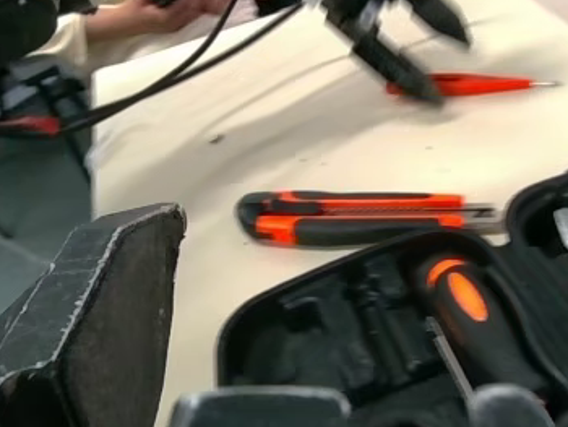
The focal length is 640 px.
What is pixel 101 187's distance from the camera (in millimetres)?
475

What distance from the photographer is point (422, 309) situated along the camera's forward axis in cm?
29.5

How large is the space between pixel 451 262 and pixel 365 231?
64 millimetres

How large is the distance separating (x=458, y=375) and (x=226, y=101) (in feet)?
1.084

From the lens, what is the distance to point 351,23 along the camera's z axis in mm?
425

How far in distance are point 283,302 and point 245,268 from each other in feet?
0.210

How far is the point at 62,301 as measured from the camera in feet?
0.217

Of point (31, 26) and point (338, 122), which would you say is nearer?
point (31, 26)

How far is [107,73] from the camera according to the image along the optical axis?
668 millimetres

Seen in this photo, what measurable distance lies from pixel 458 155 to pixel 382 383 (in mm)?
174

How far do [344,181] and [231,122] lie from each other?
13.1 cm

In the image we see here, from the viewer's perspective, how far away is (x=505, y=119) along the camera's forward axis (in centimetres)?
40.6

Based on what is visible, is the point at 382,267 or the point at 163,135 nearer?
the point at 382,267

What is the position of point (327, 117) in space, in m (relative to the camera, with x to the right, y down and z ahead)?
(0.032, -0.069, 0.463)

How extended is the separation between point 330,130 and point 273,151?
0.139ft

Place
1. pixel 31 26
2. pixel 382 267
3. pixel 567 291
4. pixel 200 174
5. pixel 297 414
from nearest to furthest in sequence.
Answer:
1. pixel 297 414
2. pixel 567 291
3. pixel 382 267
4. pixel 31 26
5. pixel 200 174

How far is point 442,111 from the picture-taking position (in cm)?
43.2

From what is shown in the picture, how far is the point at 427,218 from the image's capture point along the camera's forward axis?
1.128 ft

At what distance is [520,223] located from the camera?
307mm

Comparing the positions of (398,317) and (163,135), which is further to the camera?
(163,135)

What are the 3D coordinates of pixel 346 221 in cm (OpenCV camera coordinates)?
(3.5, 0.4, 35.7)

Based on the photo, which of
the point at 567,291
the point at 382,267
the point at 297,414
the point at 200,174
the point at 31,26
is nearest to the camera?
the point at 297,414

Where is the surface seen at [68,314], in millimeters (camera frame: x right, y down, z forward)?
(-21, 10, 64)
